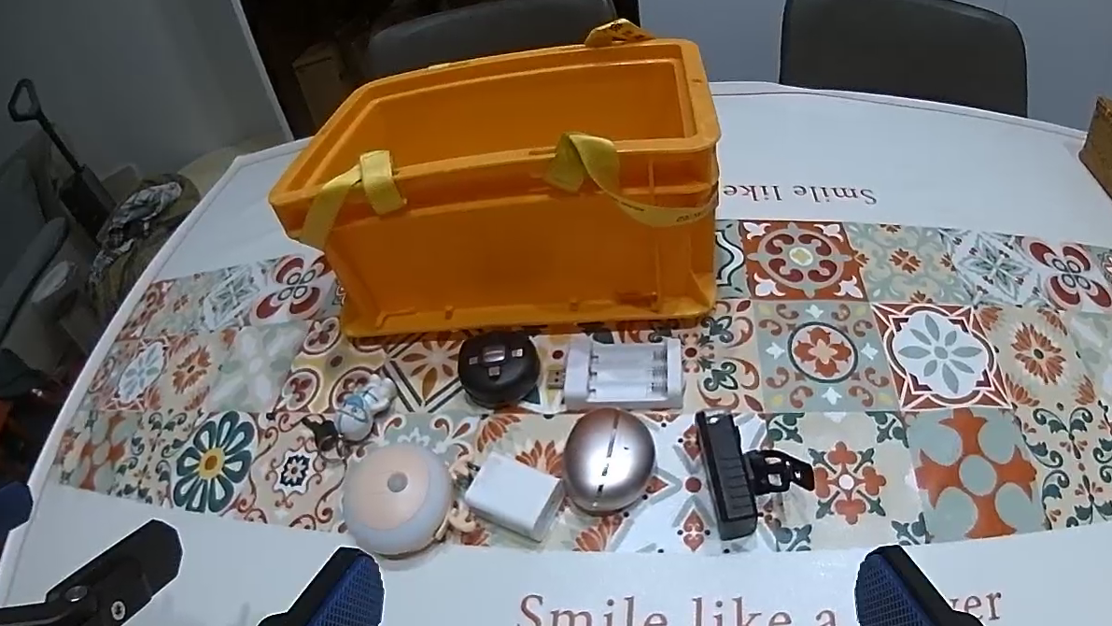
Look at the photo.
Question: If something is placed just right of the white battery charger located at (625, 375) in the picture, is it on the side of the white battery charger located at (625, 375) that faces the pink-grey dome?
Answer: no

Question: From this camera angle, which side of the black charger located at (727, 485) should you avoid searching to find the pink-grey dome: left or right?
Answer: right

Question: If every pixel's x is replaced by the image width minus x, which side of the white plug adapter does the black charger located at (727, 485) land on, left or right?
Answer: left

